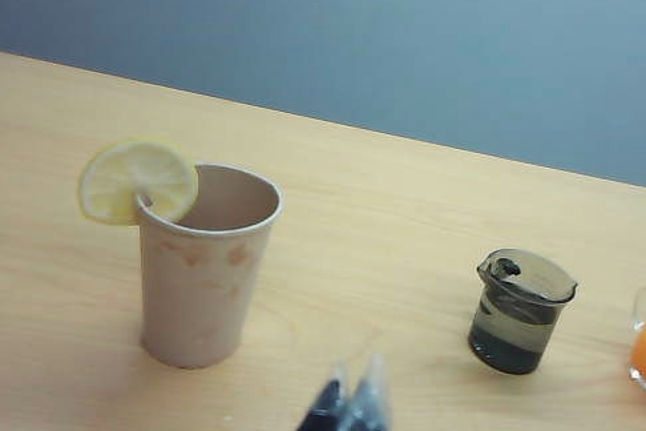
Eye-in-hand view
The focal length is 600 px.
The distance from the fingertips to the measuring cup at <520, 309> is 11.5 inches.
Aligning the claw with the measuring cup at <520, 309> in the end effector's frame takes 3.1 inches right and 7.0 inches down.
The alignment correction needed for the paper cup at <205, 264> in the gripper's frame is 3.5 inches left and 4.2 inches down.
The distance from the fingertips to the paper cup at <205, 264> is 8.7 inches.
